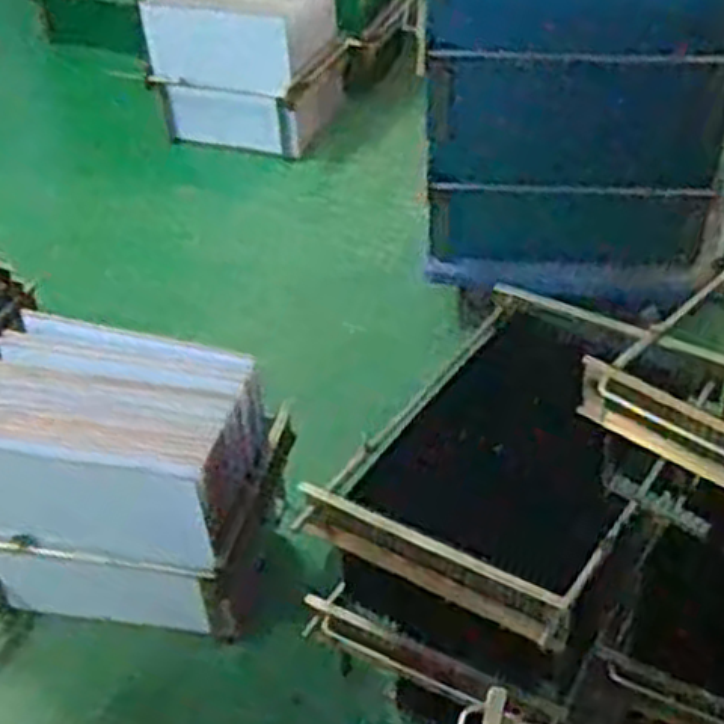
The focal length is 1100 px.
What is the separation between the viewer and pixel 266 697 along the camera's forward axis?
1.831 metres

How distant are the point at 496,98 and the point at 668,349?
3.220ft

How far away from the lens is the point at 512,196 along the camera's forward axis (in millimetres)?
2538

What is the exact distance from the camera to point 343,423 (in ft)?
8.896

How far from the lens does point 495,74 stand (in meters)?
2.468

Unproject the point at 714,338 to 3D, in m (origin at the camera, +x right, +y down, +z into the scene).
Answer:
(0.634, -0.042, 1.952)

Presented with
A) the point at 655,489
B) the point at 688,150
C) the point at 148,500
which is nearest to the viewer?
the point at 655,489

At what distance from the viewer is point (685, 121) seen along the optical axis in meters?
2.412

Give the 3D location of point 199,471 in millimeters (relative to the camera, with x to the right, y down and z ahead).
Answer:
(-264, 179, 1807)

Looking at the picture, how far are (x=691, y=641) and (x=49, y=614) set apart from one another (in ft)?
3.582

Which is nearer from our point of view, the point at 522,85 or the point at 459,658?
the point at 459,658

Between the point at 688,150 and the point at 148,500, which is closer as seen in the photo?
the point at 148,500

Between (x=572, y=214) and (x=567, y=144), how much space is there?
0.161 metres

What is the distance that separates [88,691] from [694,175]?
5.363 ft

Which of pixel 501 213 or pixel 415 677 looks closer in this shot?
pixel 415 677

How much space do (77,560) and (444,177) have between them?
1.206 meters

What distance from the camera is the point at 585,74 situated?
8.025 feet

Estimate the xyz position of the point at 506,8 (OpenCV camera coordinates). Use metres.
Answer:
(0.314, -0.769, 2.406)

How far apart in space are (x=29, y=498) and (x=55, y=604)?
192mm

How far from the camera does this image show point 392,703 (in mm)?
1734

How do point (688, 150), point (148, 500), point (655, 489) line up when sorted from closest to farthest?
point (655, 489)
point (148, 500)
point (688, 150)

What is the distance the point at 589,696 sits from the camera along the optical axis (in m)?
1.630

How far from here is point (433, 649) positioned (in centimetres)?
169.4
